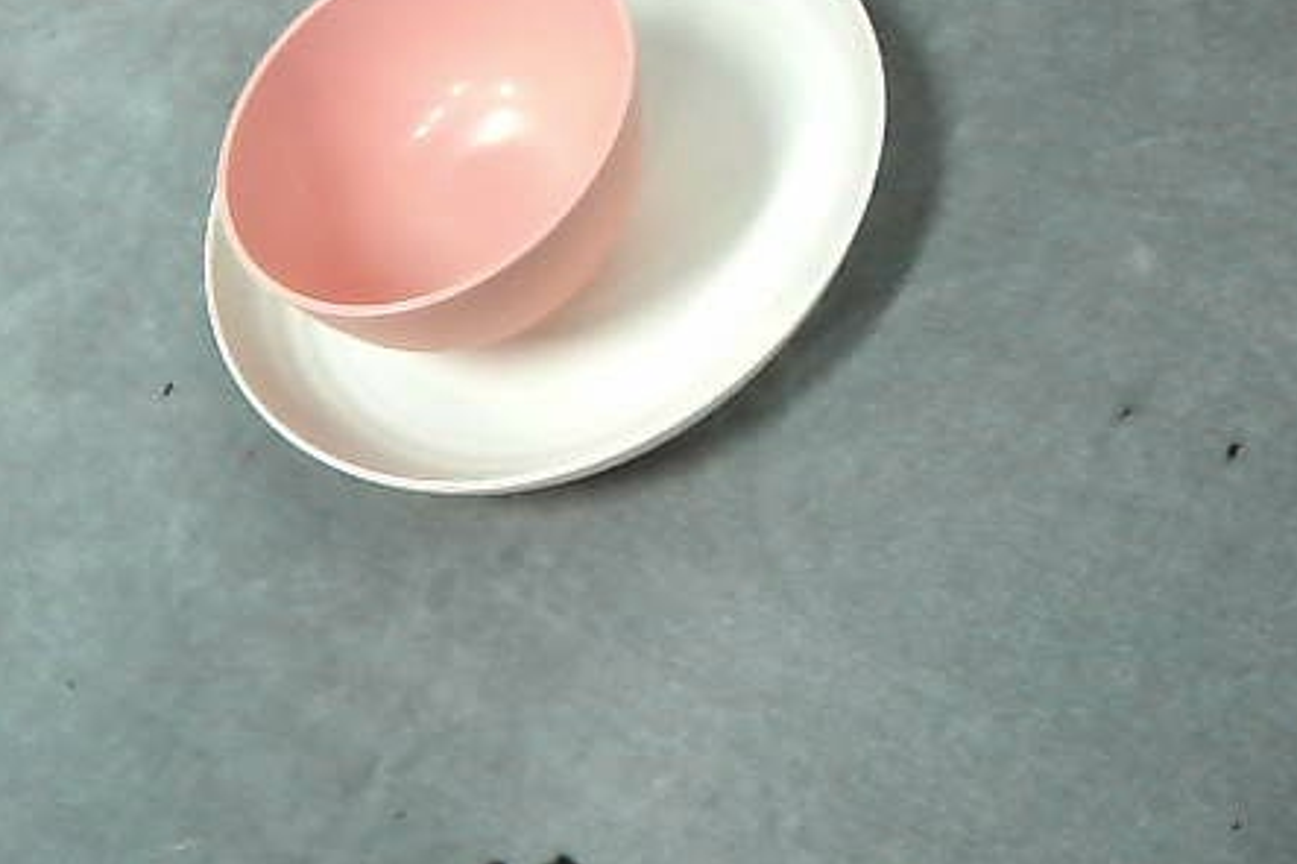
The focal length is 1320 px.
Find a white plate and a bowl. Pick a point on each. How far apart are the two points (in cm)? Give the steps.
White plate: at (756, 48), depth ~ 37.5 cm
Bowl: at (431, 136), depth ~ 39.3 cm
Gap in the image plane ~ 9.5 cm
Depth gap = 39.3 - 37.5 = 1.8 cm
Distance = sqrt(gap in the image plane**2 + depth gap**2) = sqrt(9.5**2 + 1.8**2) = 9.7 cm
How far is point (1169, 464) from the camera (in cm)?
30.1
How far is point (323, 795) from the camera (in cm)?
34.6
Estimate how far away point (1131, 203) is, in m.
0.328
